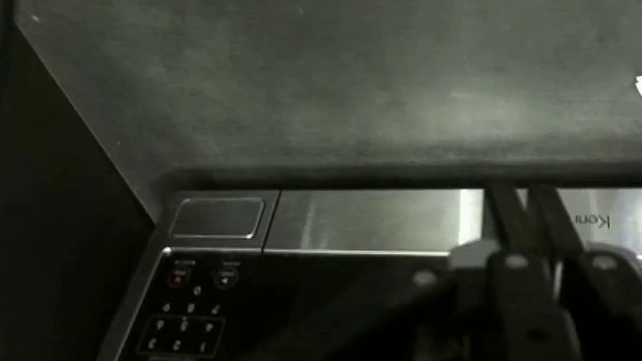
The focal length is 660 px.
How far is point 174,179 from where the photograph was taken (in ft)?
1.933

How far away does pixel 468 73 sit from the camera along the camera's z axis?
1.367ft

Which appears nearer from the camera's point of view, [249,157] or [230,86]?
[230,86]

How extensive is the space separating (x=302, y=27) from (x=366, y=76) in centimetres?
5.4

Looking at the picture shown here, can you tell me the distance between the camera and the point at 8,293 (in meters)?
0.501

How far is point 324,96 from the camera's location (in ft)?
1.522

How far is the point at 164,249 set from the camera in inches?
21.08

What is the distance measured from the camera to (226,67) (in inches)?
18.18

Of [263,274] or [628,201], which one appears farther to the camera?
[263,274]

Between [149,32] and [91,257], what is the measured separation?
0.218 metres

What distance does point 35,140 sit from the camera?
0.510 m

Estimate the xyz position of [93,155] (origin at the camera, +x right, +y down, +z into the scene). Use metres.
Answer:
(-0.185, -0.021, 0.570)

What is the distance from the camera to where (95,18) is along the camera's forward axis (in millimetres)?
454

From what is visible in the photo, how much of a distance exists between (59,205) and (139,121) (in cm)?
8.8

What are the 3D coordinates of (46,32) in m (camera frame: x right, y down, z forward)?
(-0.186, -0.102, 0.476)

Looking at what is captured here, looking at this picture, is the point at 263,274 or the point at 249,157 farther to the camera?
the point at 249,157

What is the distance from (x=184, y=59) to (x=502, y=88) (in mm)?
218
